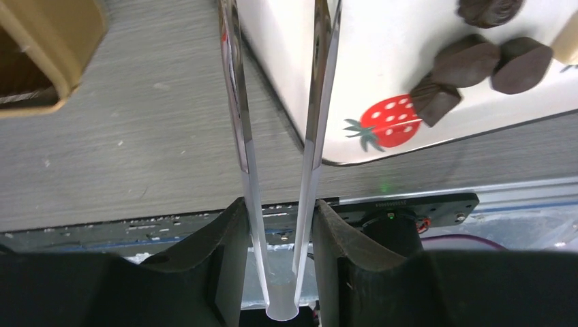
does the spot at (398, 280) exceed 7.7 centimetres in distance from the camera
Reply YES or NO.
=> NO
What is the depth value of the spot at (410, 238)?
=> roughly 31.9 centimetres
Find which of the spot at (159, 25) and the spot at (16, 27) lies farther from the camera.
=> the spot at (159, 25)
